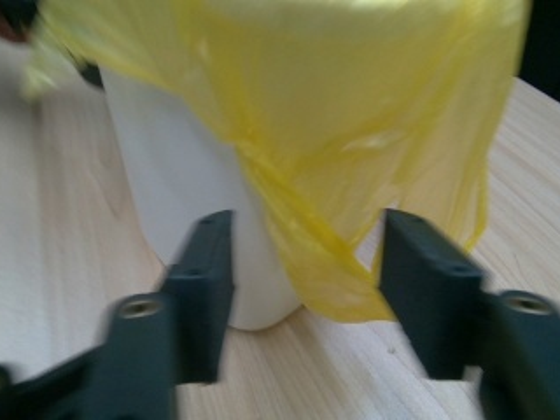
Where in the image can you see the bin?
(167, 158)

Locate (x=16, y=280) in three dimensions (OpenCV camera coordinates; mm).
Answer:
(-134, 36, 190)

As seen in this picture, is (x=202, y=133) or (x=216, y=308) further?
(x=202, y=133)

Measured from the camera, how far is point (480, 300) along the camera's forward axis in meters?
0.07

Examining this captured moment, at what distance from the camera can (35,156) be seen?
0.834 feet

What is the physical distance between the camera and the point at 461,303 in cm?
7.4

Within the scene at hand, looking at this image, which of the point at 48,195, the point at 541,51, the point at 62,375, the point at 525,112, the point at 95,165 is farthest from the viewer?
the point at 541,51

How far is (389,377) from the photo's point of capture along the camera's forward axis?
183 millimetres

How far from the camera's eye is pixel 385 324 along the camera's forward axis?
203mm

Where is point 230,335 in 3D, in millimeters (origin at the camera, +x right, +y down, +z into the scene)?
(-25, 61, 186)

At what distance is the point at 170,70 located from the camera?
0.13 metres

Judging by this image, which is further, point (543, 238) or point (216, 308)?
point (543, 238)

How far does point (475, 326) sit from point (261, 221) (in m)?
0.07

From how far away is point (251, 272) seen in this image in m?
0.16

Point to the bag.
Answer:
(357, 112)

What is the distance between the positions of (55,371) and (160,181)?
0.380 feet

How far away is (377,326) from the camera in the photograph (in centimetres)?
20.2

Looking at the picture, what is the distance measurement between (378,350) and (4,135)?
284mm

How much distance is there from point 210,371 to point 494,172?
0.31 meters
